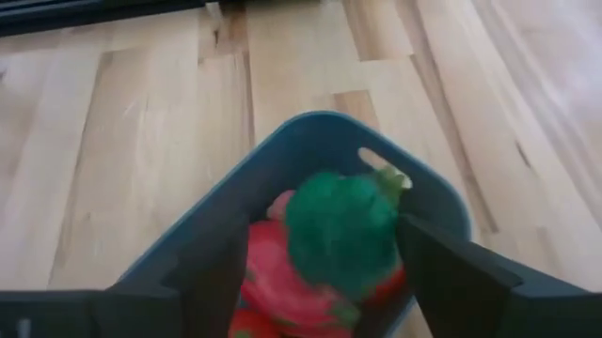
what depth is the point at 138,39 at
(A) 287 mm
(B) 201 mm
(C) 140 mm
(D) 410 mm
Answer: A
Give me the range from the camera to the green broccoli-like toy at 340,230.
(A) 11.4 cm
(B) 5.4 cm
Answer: A
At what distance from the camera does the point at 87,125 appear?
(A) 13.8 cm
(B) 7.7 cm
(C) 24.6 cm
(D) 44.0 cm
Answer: C
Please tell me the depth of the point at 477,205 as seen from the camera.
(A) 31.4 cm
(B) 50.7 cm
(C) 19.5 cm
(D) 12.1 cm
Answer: C
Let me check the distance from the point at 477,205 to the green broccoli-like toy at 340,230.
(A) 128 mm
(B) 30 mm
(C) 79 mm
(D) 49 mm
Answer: A
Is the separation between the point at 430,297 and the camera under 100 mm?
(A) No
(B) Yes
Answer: B
